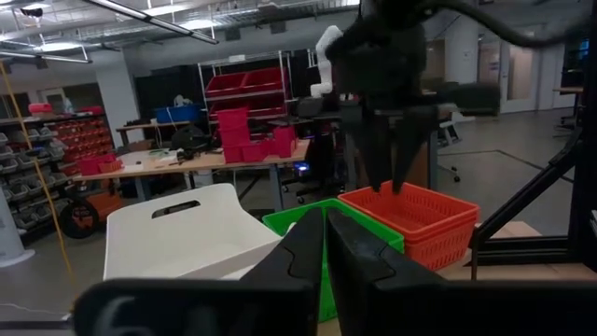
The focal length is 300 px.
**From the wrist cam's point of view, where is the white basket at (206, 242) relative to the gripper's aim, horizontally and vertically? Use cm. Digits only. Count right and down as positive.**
(-13.0, 15.9)

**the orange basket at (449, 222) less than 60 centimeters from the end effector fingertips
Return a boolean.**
true

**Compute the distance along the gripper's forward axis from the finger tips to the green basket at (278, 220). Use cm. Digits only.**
26.6

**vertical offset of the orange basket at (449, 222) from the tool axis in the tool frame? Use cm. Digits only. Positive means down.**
11.5

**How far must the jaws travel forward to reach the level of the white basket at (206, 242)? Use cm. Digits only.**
23.0

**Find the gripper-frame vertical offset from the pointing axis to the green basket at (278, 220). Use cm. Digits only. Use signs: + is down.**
14.9

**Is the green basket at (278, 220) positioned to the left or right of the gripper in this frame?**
left

